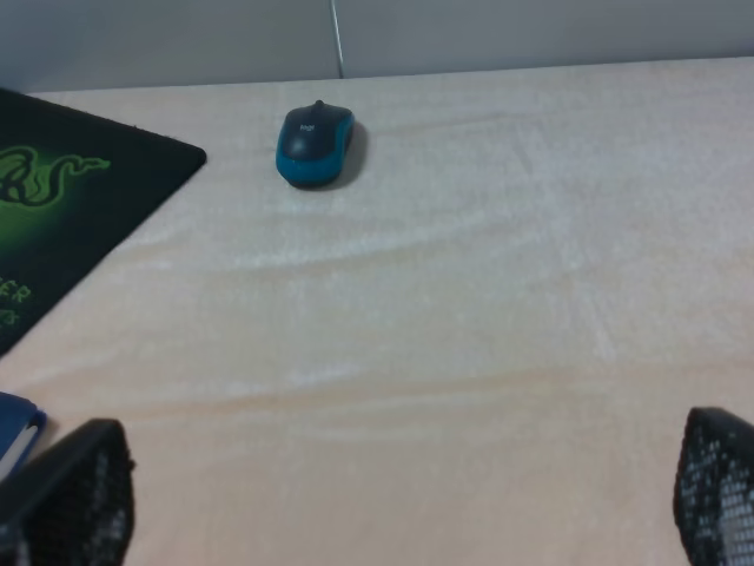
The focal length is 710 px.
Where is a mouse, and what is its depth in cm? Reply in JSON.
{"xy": [318, 130], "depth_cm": 55.3}
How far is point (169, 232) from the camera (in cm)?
54.4
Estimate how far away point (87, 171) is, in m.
0.598
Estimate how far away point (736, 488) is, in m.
0.103
